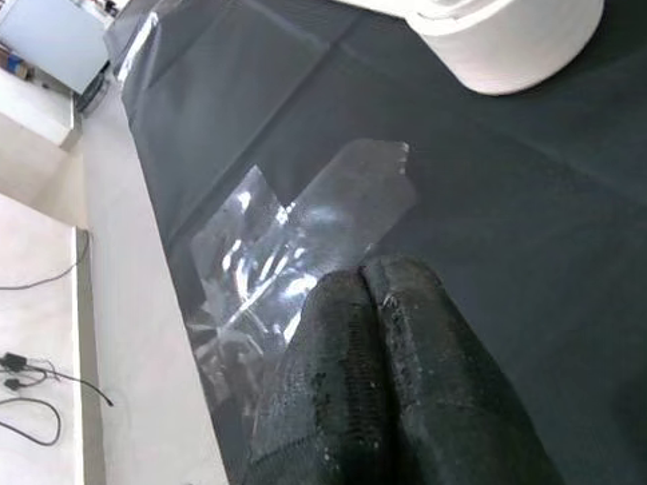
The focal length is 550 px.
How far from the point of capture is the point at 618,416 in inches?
4.55

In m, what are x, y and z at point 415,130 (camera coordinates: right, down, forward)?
(0.034, -0.041, 0.197)

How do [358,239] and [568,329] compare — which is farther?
[358,239]

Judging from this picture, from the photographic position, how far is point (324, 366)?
0.217 ft

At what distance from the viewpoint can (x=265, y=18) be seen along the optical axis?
342 millimetres

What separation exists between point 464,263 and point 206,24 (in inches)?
13.10

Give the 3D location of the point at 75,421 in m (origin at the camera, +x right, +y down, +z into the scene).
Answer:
(-0.594, 0.428, 1.310)

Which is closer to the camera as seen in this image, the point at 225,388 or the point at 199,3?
the point at 225,388

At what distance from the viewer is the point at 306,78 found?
0.27 m

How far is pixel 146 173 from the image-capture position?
35.4cm

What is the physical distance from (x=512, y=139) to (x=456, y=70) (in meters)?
0.03

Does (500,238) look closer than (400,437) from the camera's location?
No

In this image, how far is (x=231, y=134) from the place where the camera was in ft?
0.97

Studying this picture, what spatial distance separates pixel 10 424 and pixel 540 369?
1.34m

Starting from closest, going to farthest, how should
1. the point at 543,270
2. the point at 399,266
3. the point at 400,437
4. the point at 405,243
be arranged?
the point at 400,437, the point at 399,266, the point at 543,270, the point at 405,243

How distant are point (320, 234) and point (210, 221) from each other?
0.08m

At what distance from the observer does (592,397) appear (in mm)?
120

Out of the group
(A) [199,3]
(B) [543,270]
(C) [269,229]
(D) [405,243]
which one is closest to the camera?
(B) [543,270]

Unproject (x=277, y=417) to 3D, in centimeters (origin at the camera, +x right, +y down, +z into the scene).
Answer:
(-0.5, 2.1, 6.5)

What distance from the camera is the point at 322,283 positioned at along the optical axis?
8.7 centimetres

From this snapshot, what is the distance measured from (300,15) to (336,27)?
0.154 feet

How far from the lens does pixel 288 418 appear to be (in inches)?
2.47
